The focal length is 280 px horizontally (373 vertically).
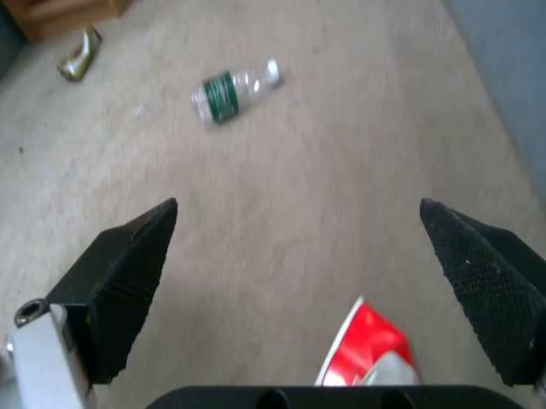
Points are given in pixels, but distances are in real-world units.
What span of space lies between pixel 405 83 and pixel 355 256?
0.29 meters

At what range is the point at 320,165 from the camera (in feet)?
1.51

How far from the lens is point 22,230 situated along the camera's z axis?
55.6 cm

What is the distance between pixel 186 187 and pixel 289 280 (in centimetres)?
24.3

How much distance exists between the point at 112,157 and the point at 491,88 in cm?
70.4

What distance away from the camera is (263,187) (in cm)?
46.6

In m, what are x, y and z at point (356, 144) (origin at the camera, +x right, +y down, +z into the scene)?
(0.139, -0.075, 0.465)

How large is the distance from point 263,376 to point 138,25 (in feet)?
3.14

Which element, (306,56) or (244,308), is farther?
(306,56)

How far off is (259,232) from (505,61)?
36.4 cm

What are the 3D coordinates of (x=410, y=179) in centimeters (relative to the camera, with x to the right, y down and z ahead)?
(20.3, -2.8, 40.9)

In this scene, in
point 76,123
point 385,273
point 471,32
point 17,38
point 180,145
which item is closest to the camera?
point 385,273

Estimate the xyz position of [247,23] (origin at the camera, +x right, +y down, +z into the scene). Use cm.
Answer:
(-6.9, -37.4, 76.0)

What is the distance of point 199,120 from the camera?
590 mm

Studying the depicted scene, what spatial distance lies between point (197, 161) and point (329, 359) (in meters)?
0.36

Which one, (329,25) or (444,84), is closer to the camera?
(444,84)

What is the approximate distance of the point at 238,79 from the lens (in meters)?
0.60

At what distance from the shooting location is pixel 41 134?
0.73 meters

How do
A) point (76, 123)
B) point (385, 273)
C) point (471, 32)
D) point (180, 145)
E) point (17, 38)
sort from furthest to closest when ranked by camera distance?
1. point (17, 38)
2. point (76, 123)
3. point (180, 145)
4. point (471, 32)
5. point (385, 273)

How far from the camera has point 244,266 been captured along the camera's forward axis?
40.2cm

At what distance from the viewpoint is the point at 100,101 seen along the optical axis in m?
0.74

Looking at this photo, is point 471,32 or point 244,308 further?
point 471,32

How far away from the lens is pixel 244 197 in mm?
465
